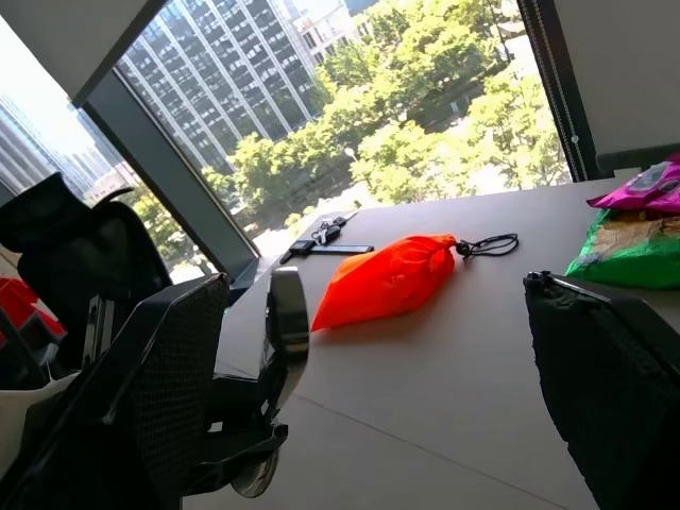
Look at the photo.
**Now determine: the surface at (x=630, y=284) or the orange bag located at (x=394, y=278), which is farther from the camera?**
the orange bag located at (x=394, y=278)

**What's the extra depth of the surface at (x=513, y=237) beyond the surface at (x=369, y=419)?**
0.100m

**Determine whether the surface at (x=661, y=255) or the surface at (x=249, y=455) is closer to the camera.**
the surface at (x=249, y=455)

**Quick check: how far is the surface at (x=249, y=455) from the orange bag located at (x=394, y=278)?**
0.346m

**which is deeper the surface at (x=185, y=444) or the surface at (x=584, y=260)**
the surface at (x=584, y=260)

